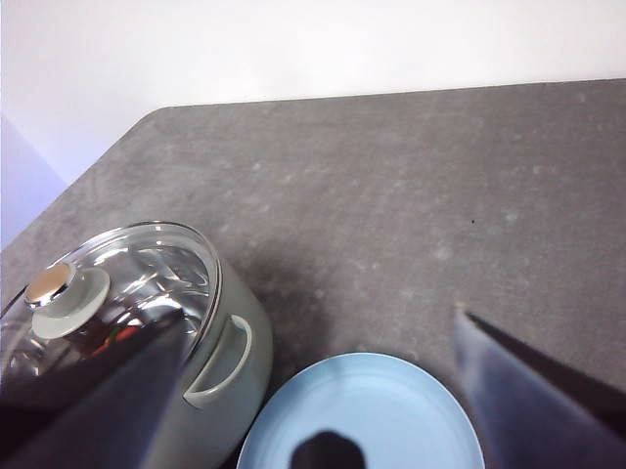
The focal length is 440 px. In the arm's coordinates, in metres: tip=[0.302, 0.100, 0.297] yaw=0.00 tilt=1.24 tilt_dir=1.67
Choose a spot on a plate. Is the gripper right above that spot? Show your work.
Plate: at (392, 410)
Going straight down, the gripper lands: below the image
Error right in the image ~ -0.006 m
Error up in the image ~ 0.108 m
Image right, in the arm's axes = (cos(yaw), sin(yaw)) = (cos(0.00), sin(0.00)) = (1.000, 0.000)
Image up, in the arm's axes = (-sin(yaw), cos(yaw)) = (0.000, 1.000)
Move = error right * image right + error up * image up = -0.006 * (1.000, 0.000) + 0.108 * (0.000, 1.000) = (-0.006, 0.108) m
Target = tip + move = (0.302, 0.100) + (-0.006, 0.108) = (0.296, 0.208) m
Distance to move = sqrt((-0.006)**2 + 0.108**2) = 0.108 m
Lined up (within 0.02 m)? 0.108 >= 0.02, so no
